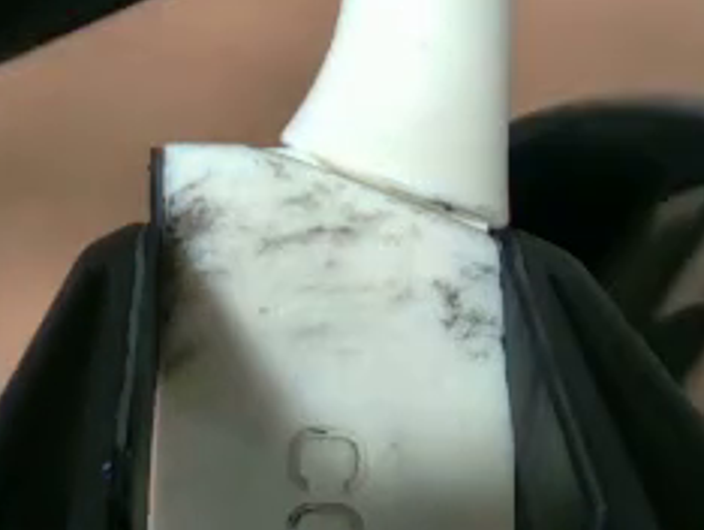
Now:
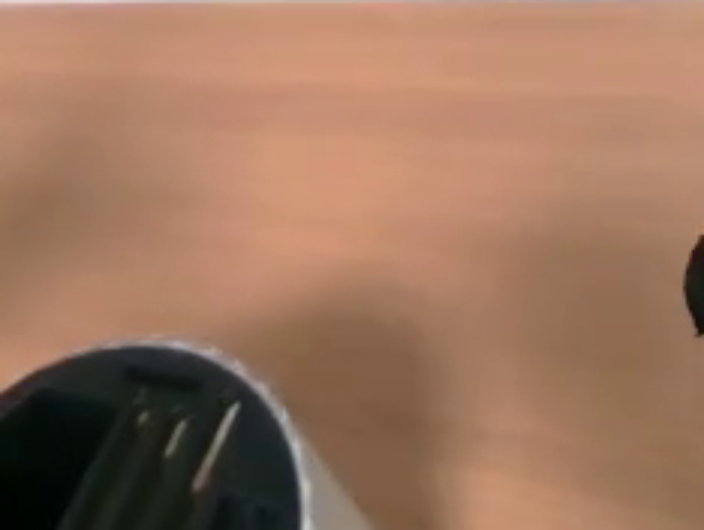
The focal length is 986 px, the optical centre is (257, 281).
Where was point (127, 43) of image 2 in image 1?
out of view
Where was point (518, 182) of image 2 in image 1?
out of view
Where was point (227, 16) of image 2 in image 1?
out of view
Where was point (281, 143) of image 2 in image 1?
out of view
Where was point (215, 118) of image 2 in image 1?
out of view
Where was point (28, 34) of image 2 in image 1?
out of view
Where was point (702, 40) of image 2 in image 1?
out of view
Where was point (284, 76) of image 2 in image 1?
out of view
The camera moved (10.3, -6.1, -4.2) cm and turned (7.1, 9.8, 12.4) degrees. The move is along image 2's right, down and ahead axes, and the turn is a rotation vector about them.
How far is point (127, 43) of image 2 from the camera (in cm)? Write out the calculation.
Match in image 1: out of view, so can't triangulate
Depth ~ 83.2 cm
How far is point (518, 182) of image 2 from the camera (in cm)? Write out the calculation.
Match in image 1: out of view, so can't triangulate
Depth ~ 57.0 cm
